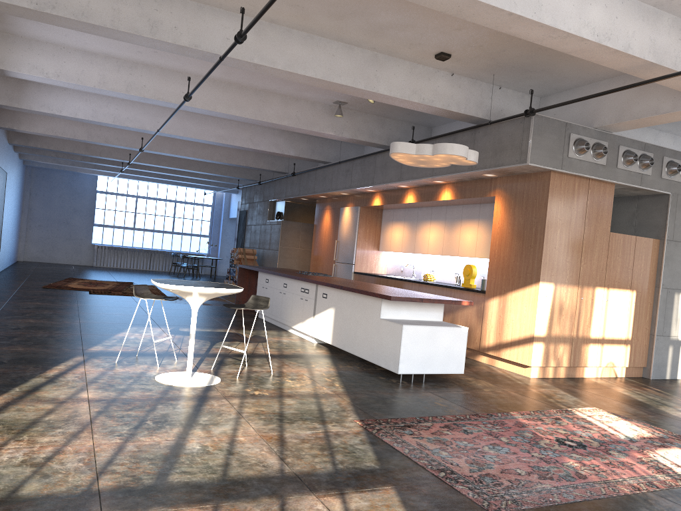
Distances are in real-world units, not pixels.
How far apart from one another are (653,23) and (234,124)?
887 centimetres

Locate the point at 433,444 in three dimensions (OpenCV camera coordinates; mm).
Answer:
(512, 1326, 4446)

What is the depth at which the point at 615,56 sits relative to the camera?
5.54m

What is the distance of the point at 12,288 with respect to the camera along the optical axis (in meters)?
12.4

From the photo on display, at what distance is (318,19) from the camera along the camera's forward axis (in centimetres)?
661

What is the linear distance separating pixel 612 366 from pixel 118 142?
11918 mm

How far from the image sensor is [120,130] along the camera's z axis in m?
14.1

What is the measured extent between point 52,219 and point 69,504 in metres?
22.5

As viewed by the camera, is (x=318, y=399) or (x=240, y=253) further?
(x=240, y=253)

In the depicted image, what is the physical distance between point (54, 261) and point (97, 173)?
12.9ft

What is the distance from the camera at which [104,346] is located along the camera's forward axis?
23.1 feet

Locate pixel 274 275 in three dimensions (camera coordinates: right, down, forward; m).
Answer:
(-1.64, 0.13, 10.65)

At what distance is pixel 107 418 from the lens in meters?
4.33

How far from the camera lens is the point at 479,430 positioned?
4.95 m

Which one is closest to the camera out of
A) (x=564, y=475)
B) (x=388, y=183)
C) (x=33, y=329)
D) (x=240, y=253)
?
(x=564, y=475)

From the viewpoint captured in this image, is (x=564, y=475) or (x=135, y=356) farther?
(x=135, y=356)

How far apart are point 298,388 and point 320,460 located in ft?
6.64

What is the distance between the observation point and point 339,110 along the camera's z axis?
10.1 metres

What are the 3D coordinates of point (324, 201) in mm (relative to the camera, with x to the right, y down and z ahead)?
(-1012, -1638, 14380)

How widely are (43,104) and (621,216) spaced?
10354mm

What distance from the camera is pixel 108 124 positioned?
11.5m

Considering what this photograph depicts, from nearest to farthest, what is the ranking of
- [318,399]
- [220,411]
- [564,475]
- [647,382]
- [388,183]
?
1. [564,475]
2. [220,411]
3. [318,399]
4. [647,382]
5. [388,183]

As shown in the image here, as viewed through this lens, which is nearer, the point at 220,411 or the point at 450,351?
the point at 220,411
